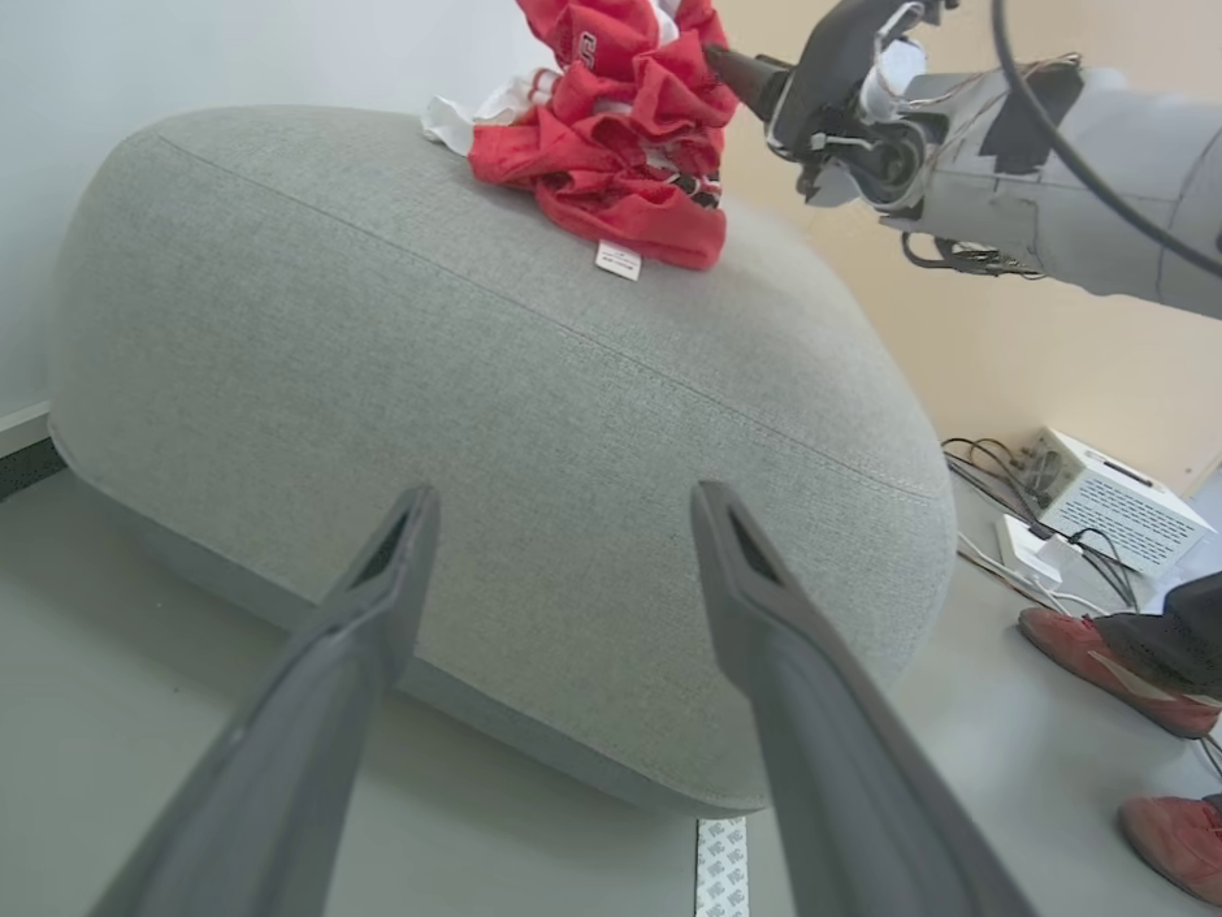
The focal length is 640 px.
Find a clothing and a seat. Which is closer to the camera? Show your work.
Clothing: at (622, 133), depth: about 35.8 cm
Seat: at (505, 381), depth: about 31.4 cm
Comparison: 31.4 < 35.8
Answer: seat
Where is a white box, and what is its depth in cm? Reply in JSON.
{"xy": [1117, 489], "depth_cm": 119.8}
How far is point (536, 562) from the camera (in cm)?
33.0
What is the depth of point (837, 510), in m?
0.315
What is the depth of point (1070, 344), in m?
1.274
